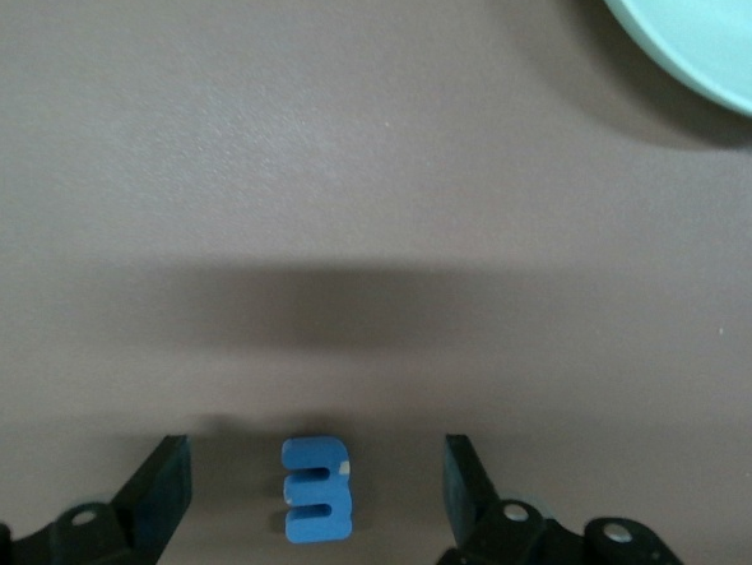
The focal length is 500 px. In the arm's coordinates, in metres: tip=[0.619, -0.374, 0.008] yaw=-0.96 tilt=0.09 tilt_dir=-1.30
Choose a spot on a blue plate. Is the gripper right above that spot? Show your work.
Blue plate: pixel (682, 4)
Going straight down, the gripper lands at: (315, 426)
Offset right in the image ≈ 0.132 m
Offset up in the image ≈ 0.148 m
Image right, in the arm's axes = (cos(yaw), sin(yaw)) = (cos(-0.96), sin(-0.96)) = (0.574, -0.819)
Image up, in the arm's axes = (-sin(yaw), cos(yaw)) = (0.819, 0.574)
Move = offset right · image right + offset up · image up = 0.132 · (0.574, -0.819) + 0.148 · (0.819, 0.574) = (0.197, -0.023) m
Target = tip + move = (0.619, -0.374) + (0.197, -0.023) = (0.816, -0.397) m
Distance to move = √(0.197² + (-0.023)²) = 0.198 m
Lined up (within 0.02 m)? 0.198 ≥ 0.02, so no
